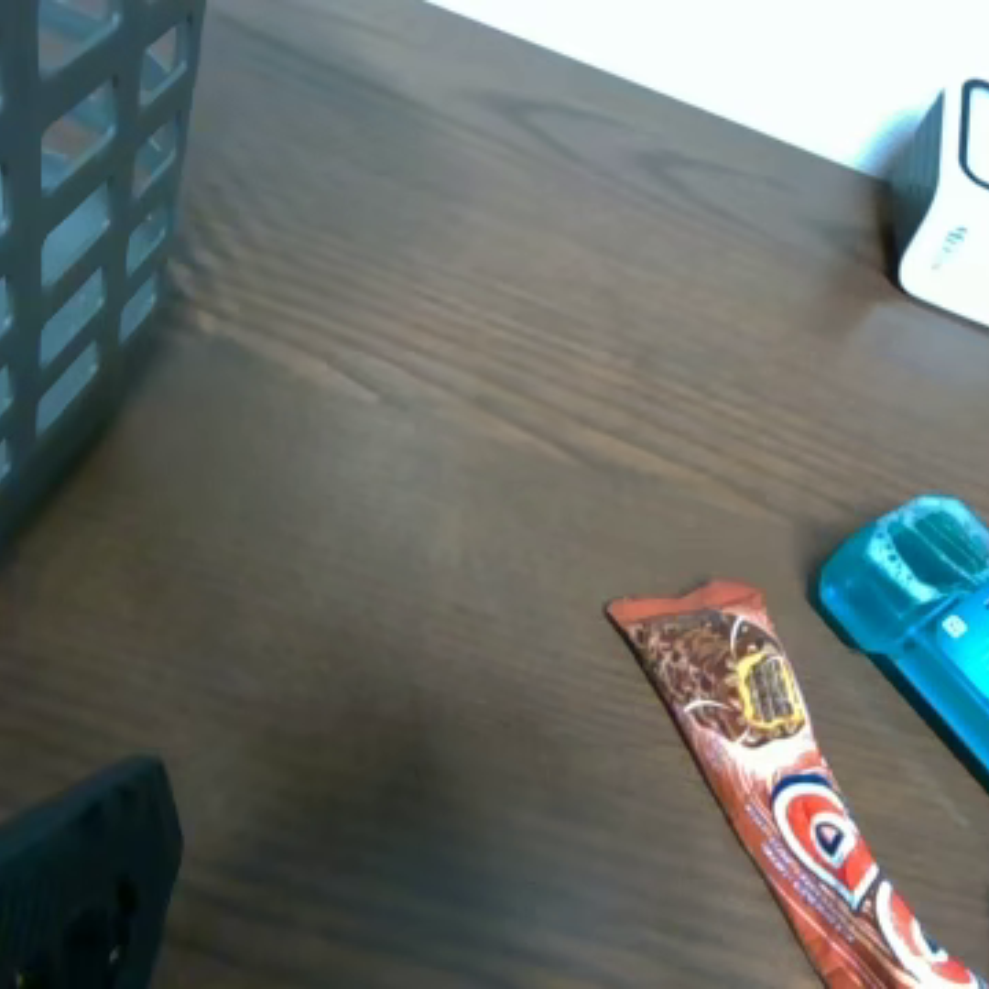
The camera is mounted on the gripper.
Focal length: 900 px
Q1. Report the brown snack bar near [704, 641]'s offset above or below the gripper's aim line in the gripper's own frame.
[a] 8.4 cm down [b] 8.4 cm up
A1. a

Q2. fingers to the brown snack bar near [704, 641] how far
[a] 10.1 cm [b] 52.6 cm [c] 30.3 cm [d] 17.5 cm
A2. d

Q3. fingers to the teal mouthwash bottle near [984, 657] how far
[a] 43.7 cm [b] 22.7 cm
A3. b

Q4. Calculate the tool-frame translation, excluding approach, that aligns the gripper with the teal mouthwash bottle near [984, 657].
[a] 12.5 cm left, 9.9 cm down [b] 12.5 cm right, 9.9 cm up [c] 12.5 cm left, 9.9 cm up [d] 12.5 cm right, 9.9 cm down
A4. d

